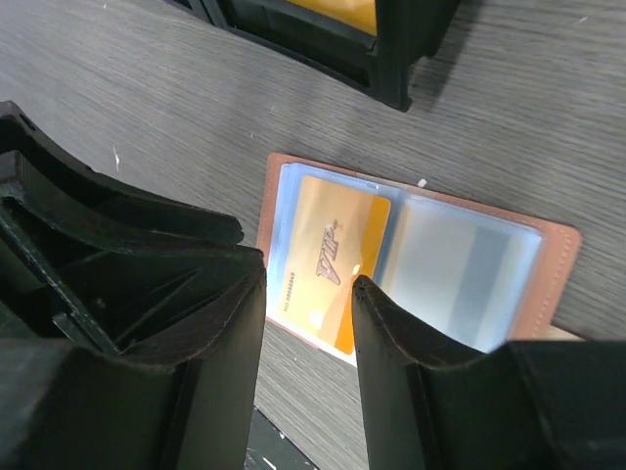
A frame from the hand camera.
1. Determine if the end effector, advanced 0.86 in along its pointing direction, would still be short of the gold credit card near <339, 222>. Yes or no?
Yes
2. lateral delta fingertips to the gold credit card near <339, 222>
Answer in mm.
16 mm to the right
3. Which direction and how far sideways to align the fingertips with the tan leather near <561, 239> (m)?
0.100 m to the right
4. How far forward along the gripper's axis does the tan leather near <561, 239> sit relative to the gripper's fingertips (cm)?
1.2 cm
